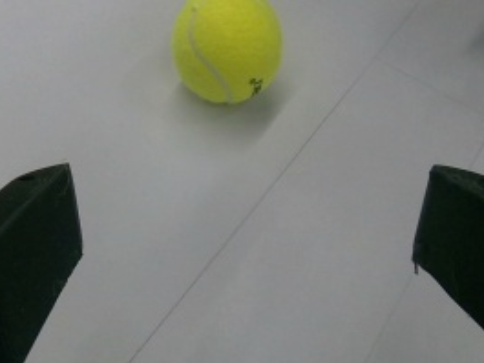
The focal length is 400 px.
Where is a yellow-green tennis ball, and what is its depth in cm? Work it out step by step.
Location: (227, 37)
Endpoints: (174, 51), (280, 51)
Span in pixels = 280 - 174 = 106 px
Actual span ≈ 6.1 cm
Depth = focal length * actual span / span in pixels = 400 * 6.1 / 106 = 23.0 cm
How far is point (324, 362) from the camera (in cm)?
19.1
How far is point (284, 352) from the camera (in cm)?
19.2
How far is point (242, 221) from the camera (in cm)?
22.3
